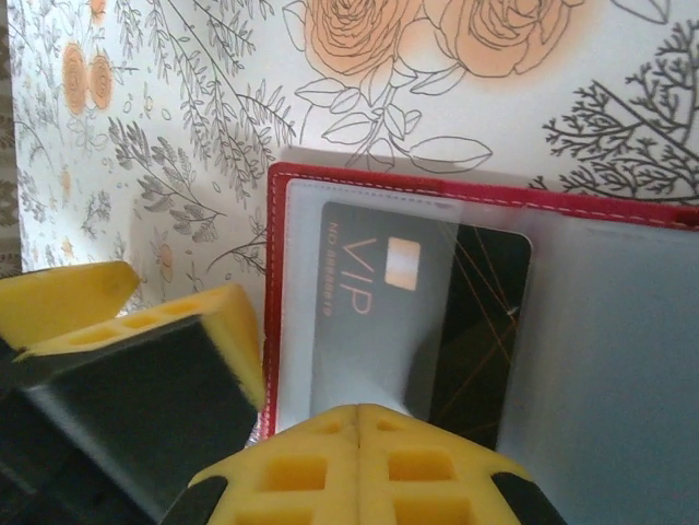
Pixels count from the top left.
distance from camera to the spot at pixel (392,443)? Roughly is fine.
The depth of the spot at pixel (392,443) is 7 centimetres.
Do you think the credit card near (377,306) or the spot at pixel (74,387) is closer to the camera?
Measured from the camera, the closer of the credit card near (377,306) and the spot at pixel (74,387) is the spot at pixel (74,387).
Depth estimate for the spot at pixel (506,308), please. Roughly is fine.
From the lens, the spot at pixel (506,308) is about 9 centimetres away.
Depth estimate for the spot at pixel (649,50), please. Roughly is fine.
The spot at pixel (649,50) lies at roughly 7 centimetres from the camera.
Distance of the spot at pixel (434,373) from the lens? Roughly is fine.
The spot at pixel (434,373) appears at a camera distance of 10 centimetres.
What's the z-distance of the spot at pixel (605,237) from the camera? Roughly is fine.
The spot at pixel (605,237) is at a depth of 8 centimetres.
Distance of the spot at pixel (86,43) from camera < 60 centimetres? Yes or no?
Yes.
